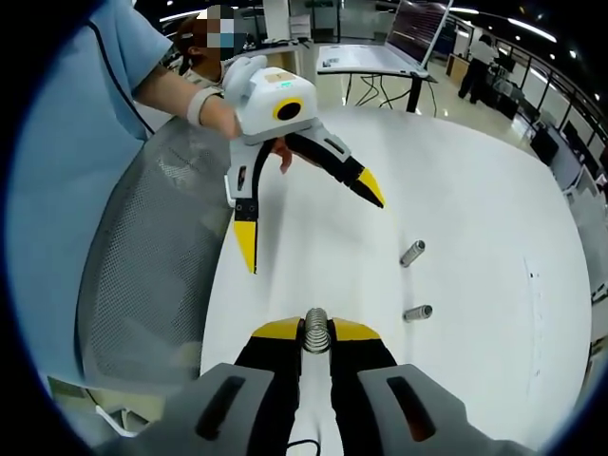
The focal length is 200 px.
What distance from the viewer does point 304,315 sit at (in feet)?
0.757

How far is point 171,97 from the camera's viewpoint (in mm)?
172

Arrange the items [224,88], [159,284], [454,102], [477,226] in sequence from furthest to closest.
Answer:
[454,102] → [477,226] → [159,284] → [224,88]

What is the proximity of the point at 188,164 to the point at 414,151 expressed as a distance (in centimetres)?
43.2

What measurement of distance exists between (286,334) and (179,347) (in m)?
0.249

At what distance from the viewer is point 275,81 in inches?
5.02

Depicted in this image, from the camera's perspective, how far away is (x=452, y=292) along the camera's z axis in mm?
227

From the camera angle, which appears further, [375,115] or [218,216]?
[375,115]

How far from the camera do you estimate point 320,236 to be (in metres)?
0.283

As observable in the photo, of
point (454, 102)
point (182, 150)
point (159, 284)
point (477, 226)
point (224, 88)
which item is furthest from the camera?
point (454, 102)

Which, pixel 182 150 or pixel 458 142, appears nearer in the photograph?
pixel 182 150

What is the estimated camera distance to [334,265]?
0.261 metres

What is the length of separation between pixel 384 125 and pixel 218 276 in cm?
47.2

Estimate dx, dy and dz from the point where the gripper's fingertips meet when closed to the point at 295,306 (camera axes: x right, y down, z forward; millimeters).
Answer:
(-25, 30, 113)

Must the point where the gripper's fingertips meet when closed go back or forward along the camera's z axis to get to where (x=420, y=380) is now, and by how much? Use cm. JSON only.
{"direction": "back", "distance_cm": 7.9}

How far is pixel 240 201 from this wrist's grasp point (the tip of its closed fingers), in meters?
0.123

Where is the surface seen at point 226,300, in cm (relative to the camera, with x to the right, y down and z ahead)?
(-11.6, 9.3, 24.5)

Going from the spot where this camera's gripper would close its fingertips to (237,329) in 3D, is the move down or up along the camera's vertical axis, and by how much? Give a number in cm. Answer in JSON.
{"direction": "down", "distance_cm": 6.3}

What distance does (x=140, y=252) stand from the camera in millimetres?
191

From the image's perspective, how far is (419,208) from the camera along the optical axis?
29.7cm

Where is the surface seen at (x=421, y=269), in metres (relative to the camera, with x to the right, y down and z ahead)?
(0.151, 0.051, 0.249)

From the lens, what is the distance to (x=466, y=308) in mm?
212

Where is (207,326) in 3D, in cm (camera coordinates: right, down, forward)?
(-14.4, 12.9, 22.8)

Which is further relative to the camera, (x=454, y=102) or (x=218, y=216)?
(x=454, y=102)

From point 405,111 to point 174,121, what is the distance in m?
0.566

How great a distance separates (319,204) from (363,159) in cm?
13.7

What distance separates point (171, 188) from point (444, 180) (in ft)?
1.554
